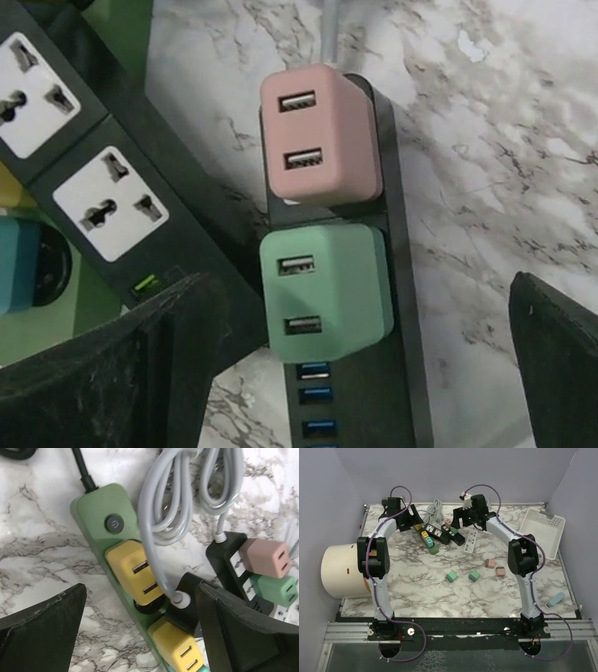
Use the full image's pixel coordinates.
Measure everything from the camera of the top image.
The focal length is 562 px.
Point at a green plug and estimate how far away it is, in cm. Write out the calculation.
Pixel: (324, 291)
Edges: (318, 225), (335, 359)
Size in pixels = sqrt((335 - 318)^2 + (359 - 225)^2) = 135 px
Actual size: about 4.1 cm
Distance from the camera = focal length * actual size / size in pixels = 562 * 4.1 / 135 = 17.1 cm
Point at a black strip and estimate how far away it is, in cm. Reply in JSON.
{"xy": [382, 443], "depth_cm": 20.5}
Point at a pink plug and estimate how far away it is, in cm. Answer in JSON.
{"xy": [314, 135], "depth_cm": 18.0}
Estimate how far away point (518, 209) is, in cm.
22.9
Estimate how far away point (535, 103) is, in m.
0.23
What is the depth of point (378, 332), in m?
0.19
